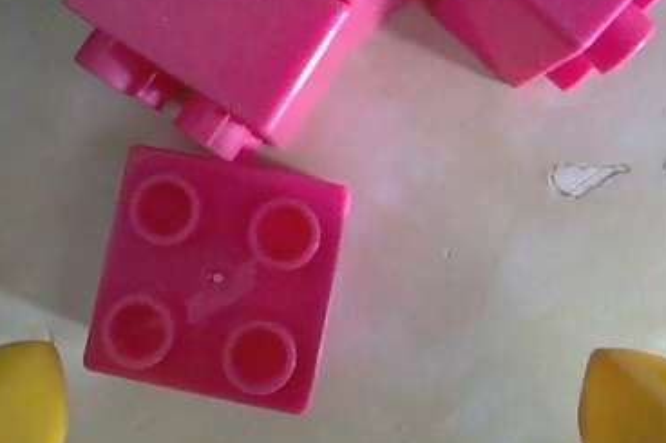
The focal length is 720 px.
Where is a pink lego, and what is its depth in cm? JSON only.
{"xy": [223, 248], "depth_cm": 9.5}
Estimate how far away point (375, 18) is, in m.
0.111
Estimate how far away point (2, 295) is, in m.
0.116
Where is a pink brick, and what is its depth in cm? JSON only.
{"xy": [203, 22], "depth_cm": 8.8}
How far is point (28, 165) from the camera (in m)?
0.118
